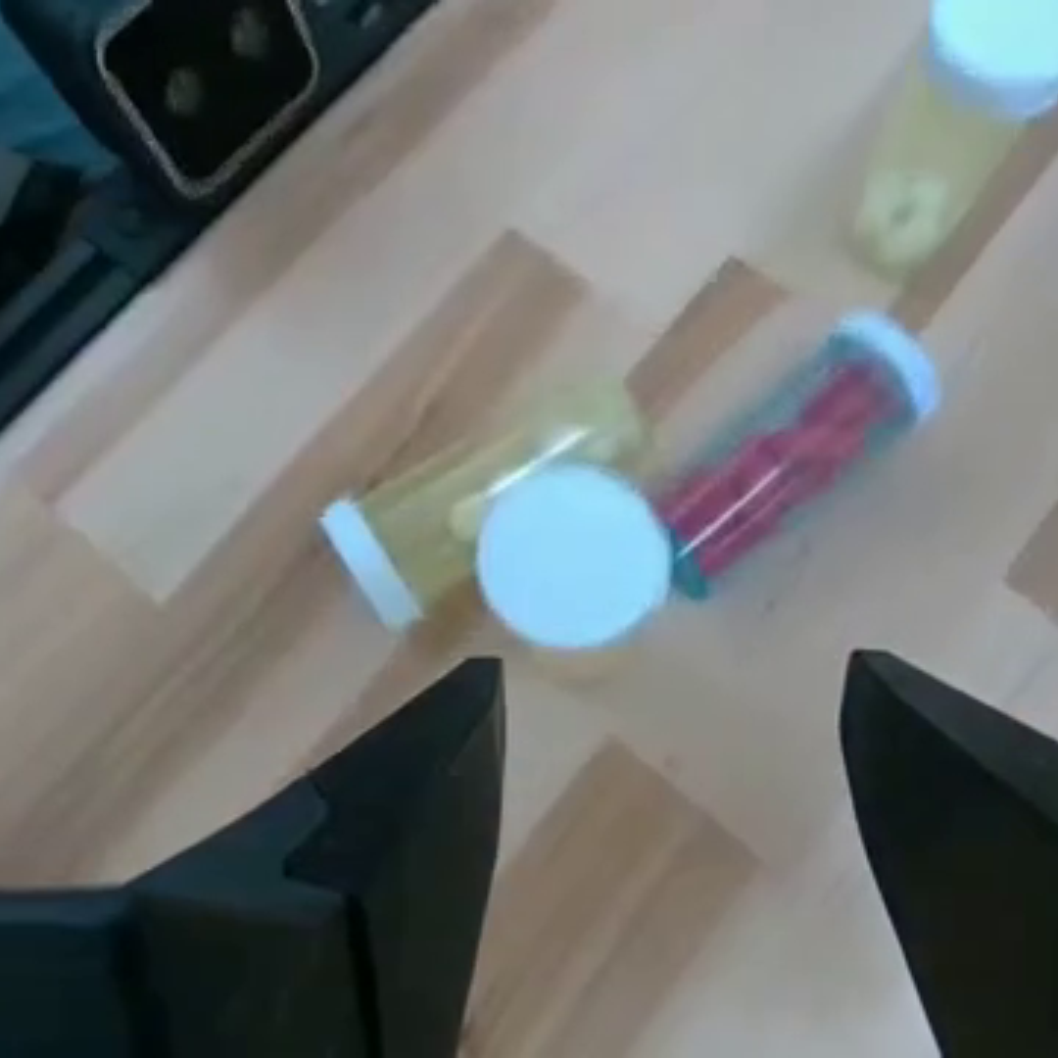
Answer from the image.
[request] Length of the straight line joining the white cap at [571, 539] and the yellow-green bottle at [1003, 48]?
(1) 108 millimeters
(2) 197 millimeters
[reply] 1
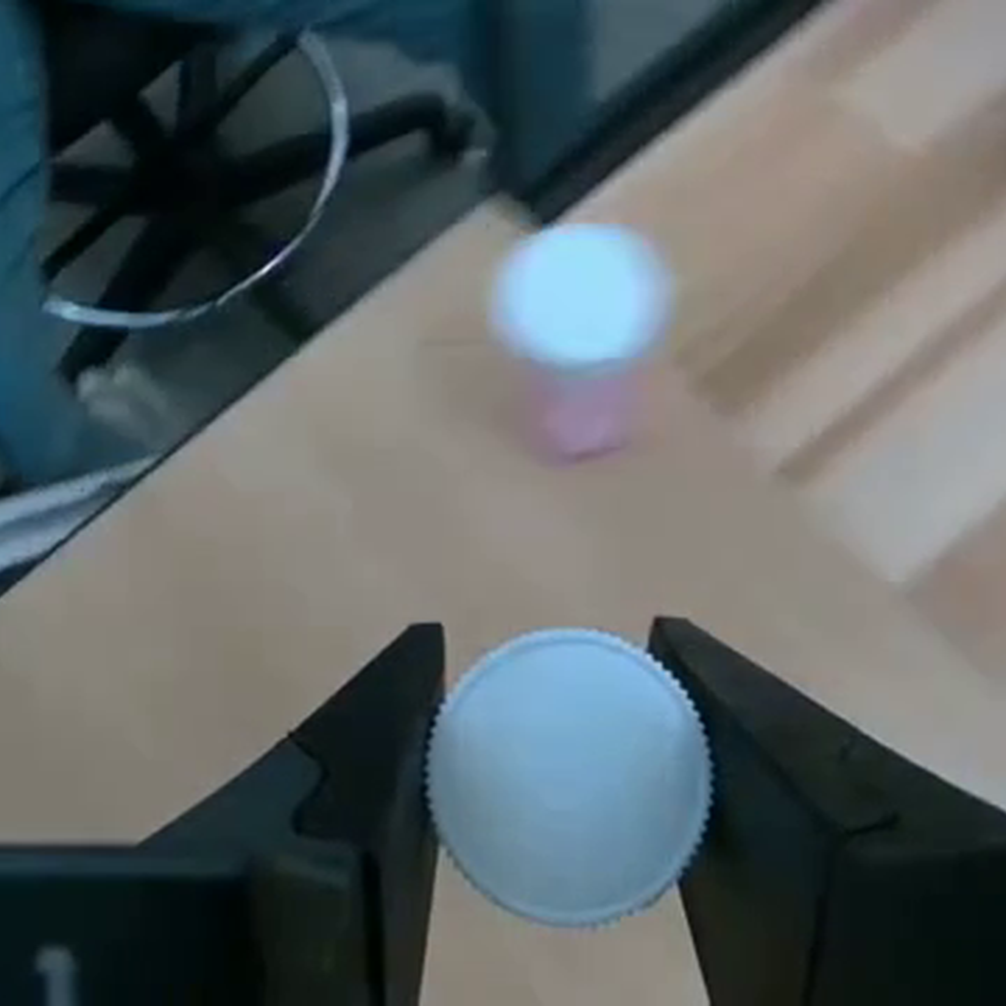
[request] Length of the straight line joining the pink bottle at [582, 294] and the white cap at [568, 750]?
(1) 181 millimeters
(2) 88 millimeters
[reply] 2
